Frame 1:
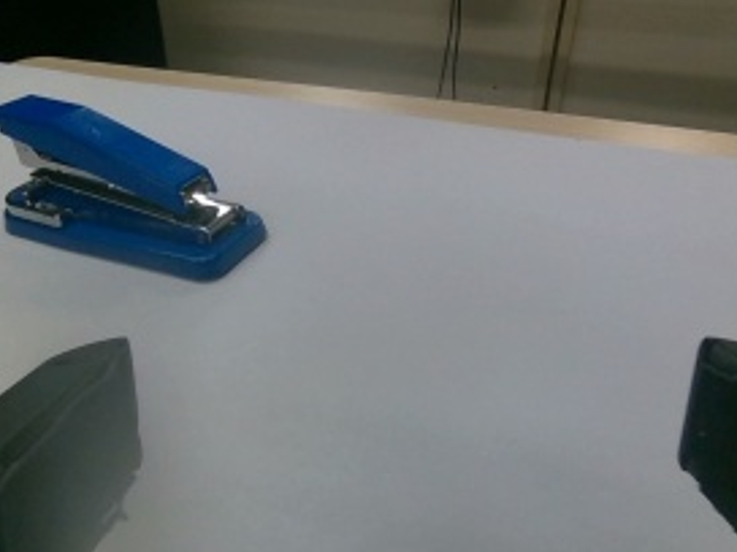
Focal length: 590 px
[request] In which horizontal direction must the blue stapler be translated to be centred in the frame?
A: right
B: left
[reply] A: right
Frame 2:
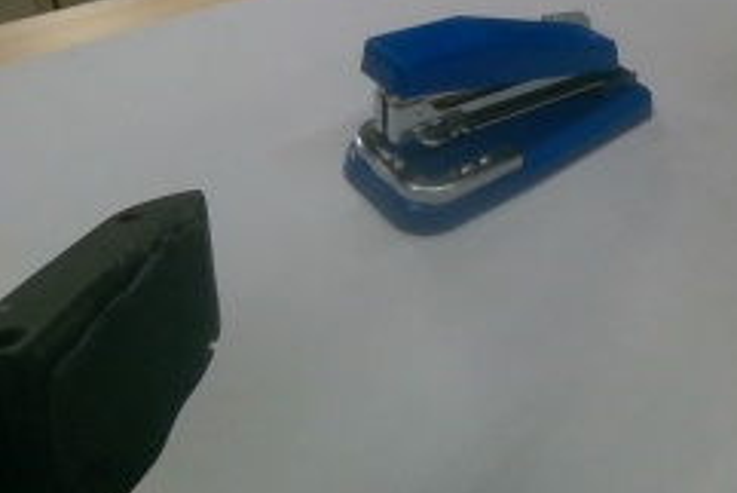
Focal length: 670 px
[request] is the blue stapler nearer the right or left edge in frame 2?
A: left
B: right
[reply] B: right
